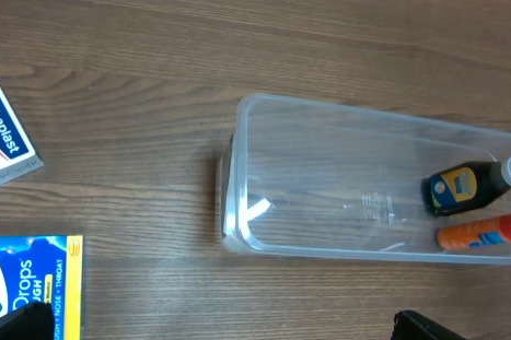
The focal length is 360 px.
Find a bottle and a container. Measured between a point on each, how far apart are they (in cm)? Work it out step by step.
Bottle: at (459, 190), depth ≈ 38.1 cm
Container: at (325, 164), depth ≈ 41.0 cm
Offset across the image ≈ 14.0 cm
Depth offset = 41.0 − 38.1 = 2.9 cm
Total distance = √(offset across the image² + depth offset²) = √(14.0² + 2.9²) = 14.3 cm
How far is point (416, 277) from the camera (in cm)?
40.4
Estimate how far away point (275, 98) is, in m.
0.293
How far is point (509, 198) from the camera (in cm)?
36.3
